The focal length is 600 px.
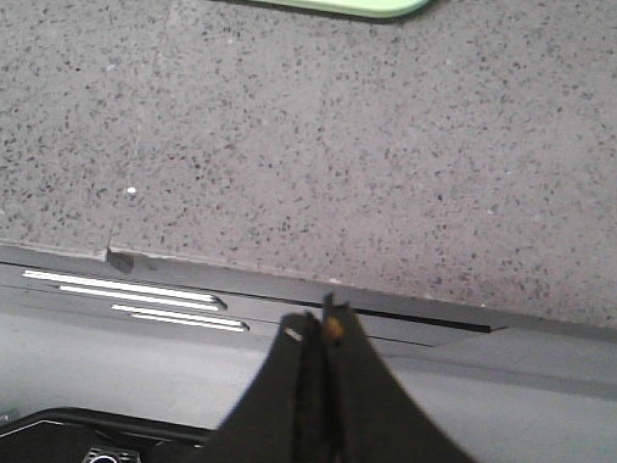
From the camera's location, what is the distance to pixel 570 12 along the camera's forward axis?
11.13 inches

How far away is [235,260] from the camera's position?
252 mm

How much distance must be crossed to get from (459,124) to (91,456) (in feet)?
2.819

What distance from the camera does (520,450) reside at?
0.979 m

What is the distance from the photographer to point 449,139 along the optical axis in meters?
0.266

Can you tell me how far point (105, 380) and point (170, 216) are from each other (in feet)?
3.076

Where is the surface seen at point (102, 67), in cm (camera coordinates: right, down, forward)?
(-9.5, -7.5, 27.3)

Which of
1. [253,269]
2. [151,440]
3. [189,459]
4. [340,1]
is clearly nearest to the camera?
[189,459]

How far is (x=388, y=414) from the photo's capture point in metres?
0.079

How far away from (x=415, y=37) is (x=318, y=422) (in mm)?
225

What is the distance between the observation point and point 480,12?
0.926ft

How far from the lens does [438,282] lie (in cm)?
25.1

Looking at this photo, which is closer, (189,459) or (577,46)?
(189,459)

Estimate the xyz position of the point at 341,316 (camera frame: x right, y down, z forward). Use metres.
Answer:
(0.006, 0.016, 0.112)

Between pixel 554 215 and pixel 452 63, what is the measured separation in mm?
82

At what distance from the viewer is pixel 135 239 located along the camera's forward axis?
254 millimetres

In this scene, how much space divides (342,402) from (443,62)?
0.741 feet

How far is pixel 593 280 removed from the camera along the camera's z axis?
0.824 feet

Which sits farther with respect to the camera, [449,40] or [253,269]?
[449,40]

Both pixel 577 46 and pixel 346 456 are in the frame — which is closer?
pixel 346 456

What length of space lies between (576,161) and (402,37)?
0.097 meters

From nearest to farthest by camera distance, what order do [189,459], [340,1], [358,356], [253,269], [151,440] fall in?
1. [189,459]
2. [358,356]
3. [253,269]
4. [340,1]
5. [151,440]

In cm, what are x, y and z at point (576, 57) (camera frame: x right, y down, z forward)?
(12.5, -8.1, 27.7)
